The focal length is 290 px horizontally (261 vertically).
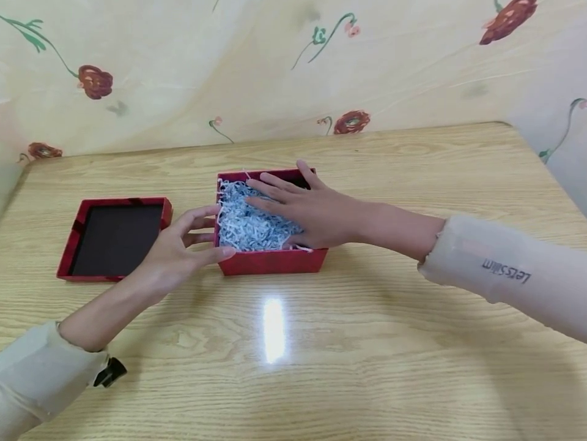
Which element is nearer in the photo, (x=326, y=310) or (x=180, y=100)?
(x=326, y=310)

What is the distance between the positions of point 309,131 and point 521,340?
0.48m

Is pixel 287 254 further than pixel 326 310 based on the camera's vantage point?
No

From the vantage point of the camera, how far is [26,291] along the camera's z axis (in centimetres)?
41.1

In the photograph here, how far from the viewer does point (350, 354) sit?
0.39 m

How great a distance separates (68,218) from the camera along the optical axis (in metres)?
0.49

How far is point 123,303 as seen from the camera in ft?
0.88

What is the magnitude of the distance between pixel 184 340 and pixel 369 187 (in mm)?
410

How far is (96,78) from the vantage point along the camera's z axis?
0.43m

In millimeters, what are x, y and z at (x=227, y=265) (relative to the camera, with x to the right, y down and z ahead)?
(-92, 71, 398)

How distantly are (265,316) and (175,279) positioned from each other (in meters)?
0.16

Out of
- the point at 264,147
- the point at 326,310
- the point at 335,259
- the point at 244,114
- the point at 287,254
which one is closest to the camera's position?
the point at 287,254

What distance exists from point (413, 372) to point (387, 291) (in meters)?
0.11

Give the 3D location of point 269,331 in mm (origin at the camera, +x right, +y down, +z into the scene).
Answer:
(-34, 170, 399)

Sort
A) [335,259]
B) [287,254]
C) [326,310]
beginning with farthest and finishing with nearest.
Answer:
[335,259], [326,310], [287,254]

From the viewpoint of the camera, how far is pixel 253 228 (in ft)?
1.31

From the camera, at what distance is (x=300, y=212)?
35.2cm

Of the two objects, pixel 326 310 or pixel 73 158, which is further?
pixel 73 158

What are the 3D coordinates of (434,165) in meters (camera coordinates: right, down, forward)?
(0.254, -0.110, 0.572)

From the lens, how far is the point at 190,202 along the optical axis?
1.673ft

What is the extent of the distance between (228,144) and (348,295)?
1.319 ft

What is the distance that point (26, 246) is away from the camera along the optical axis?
448 millimetres

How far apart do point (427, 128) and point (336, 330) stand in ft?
1.55
